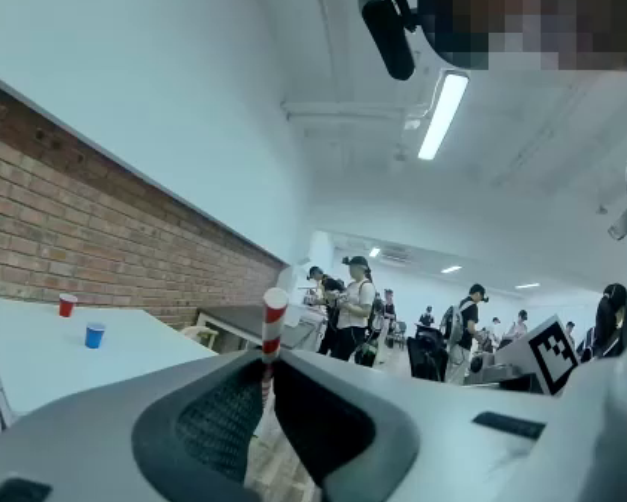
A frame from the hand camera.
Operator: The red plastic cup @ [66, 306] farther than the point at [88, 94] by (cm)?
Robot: about 9.5cm
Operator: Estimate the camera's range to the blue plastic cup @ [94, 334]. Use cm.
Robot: about 49.6cm
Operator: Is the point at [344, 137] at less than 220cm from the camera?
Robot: no
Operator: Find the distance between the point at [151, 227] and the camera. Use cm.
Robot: about 105.9cm
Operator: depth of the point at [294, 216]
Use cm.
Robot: about 313.1cm
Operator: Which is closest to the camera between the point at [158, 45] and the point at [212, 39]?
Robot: the point at [158, 45]
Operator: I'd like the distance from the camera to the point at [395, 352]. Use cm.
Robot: about 543.5cm
